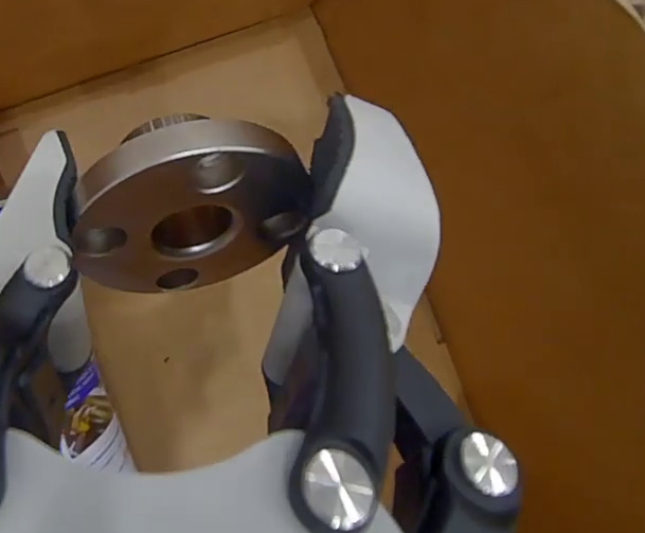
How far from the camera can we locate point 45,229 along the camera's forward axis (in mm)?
91

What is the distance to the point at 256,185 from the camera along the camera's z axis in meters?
0.109

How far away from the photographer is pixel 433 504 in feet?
0.284

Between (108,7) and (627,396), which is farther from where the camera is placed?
(627,396)

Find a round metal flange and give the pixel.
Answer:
(186, 217)

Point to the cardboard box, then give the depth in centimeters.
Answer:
(569, 126), 14.7 centimeters

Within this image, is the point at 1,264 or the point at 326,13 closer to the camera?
the point at 1,264

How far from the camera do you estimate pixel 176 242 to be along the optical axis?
121 mm

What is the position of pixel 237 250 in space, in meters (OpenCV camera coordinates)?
(-0.021, -0.003, 0.127)

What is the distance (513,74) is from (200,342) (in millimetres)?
174

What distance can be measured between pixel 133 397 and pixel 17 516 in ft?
0.647

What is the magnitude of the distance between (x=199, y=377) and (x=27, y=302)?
0.177 metres

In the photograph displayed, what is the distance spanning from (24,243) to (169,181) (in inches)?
1.23

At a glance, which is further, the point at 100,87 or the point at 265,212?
the point at 100,87

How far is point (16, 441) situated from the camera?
6.4 cm

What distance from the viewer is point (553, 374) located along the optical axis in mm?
214

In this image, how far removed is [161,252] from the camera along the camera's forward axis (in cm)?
11.8

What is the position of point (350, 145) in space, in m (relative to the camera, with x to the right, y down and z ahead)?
(0.006, -0.023, 0.103)

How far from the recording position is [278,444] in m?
0.073
